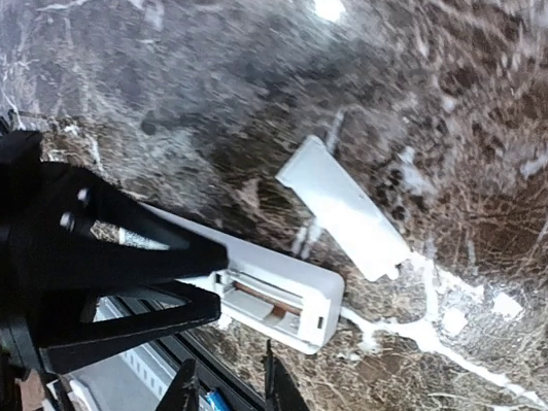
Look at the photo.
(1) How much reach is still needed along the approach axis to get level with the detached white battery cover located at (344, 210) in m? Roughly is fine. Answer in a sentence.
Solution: The along-axis distance from the fingertips to the detached white battery cover located at (344, 210) works out to 0.06 metres.
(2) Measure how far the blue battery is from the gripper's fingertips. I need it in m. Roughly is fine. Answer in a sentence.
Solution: Measured at the fingertips, my distance to the blue battery is 0.17 metres.
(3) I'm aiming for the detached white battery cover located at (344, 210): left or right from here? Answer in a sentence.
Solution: From the hand's current position, the detached white battery cover located at (344, 210) is to the right.
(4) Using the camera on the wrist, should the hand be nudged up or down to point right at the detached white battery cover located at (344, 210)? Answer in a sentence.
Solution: Per the wrist feed, pointing the jaws at the detached white battery cover located at (344, 210) needs a move up.
